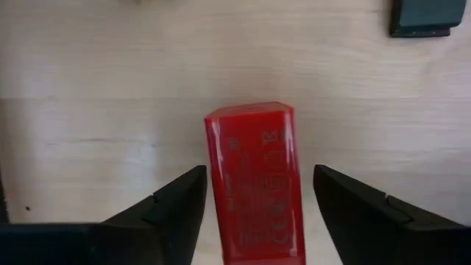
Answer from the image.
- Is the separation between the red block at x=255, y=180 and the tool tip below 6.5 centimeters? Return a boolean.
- True
